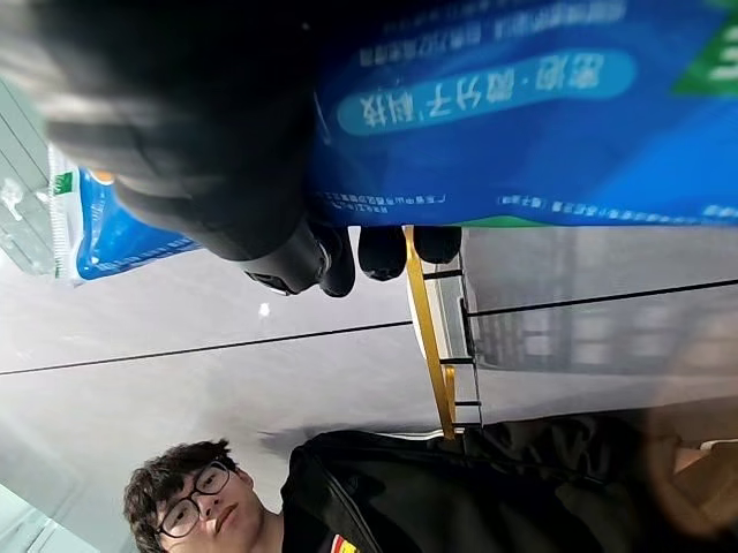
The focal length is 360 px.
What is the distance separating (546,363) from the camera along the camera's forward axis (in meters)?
0.45

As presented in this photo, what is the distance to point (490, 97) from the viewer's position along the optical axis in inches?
2.51

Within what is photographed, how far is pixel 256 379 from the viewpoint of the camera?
0.62 metres

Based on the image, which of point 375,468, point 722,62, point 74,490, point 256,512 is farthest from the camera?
point 74,490

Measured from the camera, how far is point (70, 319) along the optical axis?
677 mm

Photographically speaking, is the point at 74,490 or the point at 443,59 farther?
the point at 74,490

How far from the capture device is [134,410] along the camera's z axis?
76.5 centimetres

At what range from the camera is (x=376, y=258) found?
0.414 ft

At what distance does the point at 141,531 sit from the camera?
1.799ft

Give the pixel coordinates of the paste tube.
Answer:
(519, 104)

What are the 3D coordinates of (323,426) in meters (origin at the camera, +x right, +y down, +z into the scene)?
(-0.049, 0.229, 0.631)

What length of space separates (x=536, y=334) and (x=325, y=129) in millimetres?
438

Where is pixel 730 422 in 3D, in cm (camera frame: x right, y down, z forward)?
(43.1, 14.5, 40.8)

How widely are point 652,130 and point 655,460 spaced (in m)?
0.48

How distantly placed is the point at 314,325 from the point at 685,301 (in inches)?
17.01

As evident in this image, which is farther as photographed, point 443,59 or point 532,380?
point 532,380

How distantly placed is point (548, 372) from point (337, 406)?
1.038 ft

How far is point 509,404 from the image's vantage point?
49.4 cm
